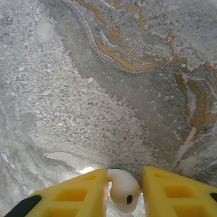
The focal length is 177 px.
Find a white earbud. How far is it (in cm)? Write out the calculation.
Position in the image: (123, 186)
Edge pixels: (110, 192), (140, 189)
Size in the image = sqrt((140 - 110)^2 + (192 - 189)^2) = 30 px
Actual size: about 1.5 cm
Depth = focal length * actual size / size in the image = 177 * 1.5 / 30 = 8.8 cm
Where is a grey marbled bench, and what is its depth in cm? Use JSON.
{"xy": [114, 67], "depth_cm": 9.2}
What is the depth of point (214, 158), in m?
0.08
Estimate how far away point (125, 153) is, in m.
0.10
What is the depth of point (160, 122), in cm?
8.9
